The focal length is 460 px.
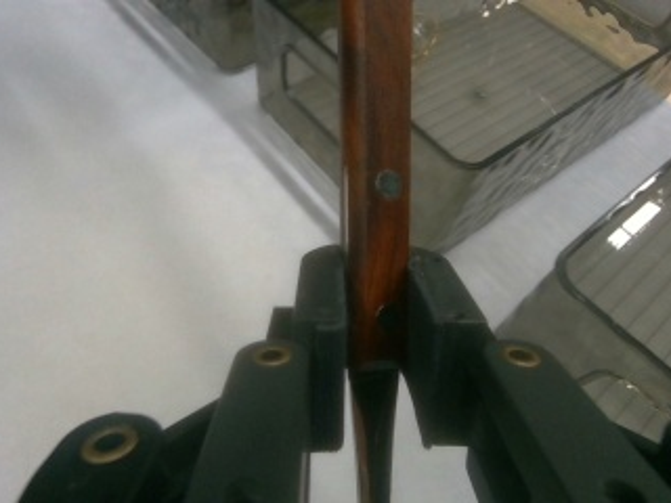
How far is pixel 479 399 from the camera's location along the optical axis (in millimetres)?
72

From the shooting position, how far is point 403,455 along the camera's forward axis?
185 mm

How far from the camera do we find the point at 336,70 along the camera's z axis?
0.636 feet

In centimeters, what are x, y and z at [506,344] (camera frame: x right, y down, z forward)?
(2.7, 1.5, 7.3)

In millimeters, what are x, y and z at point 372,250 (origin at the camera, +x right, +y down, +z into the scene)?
(7, 0, 86)

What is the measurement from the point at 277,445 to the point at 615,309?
0.758ft

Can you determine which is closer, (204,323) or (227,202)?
(204,323)

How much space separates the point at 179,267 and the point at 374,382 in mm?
155

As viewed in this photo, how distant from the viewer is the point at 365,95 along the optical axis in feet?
0.267

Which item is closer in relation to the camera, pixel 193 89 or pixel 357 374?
pixel 357 374

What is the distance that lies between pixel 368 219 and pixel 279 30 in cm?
16.8

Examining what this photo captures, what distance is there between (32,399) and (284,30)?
0.194m

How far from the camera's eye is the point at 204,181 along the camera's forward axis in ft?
0.815

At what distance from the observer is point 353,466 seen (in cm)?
18.1

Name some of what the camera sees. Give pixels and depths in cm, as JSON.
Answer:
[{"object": "handle", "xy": [374, 126], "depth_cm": 8.2}]

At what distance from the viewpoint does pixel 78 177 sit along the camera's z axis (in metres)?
0.242

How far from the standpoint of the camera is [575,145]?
0.814 ft

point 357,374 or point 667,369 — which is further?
point 667,369
